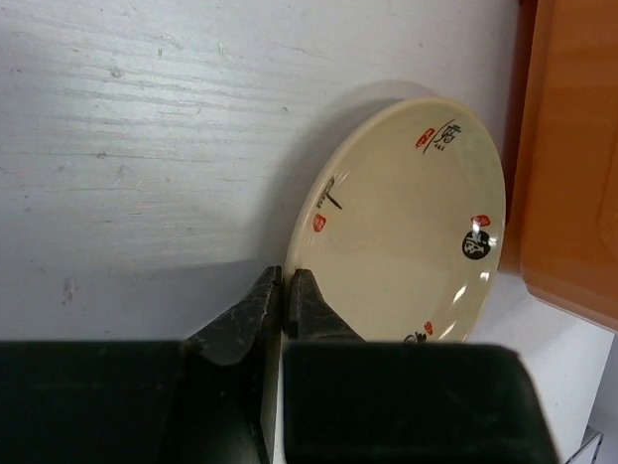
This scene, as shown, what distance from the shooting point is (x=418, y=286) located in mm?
209

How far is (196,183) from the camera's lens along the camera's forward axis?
129 mm

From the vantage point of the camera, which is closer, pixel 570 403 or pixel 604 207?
pixel 604 207

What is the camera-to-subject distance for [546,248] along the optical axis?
213mm

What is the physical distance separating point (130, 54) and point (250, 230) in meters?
0.068

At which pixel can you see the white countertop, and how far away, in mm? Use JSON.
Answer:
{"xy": [143, 111], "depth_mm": 114}

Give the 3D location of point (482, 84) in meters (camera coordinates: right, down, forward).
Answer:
(0.093, -0.078, 0.208)

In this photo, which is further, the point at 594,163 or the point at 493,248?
the point at 493,248

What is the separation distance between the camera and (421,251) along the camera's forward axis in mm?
201

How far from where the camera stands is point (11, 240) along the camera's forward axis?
102 mm

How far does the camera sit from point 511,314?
0.304 meters

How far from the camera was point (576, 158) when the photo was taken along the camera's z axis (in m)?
0.188

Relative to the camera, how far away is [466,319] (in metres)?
0.231

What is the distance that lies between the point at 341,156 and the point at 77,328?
0.351 feet

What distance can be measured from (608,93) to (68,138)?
0.212 m

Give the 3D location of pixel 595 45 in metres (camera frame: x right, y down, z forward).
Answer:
(0.126, -0.082, 0.173)

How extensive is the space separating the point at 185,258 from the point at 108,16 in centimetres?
7.5

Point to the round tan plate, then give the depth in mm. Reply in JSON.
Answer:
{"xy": [410, 221], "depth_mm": 190}

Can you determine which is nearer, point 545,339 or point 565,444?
point 545,339
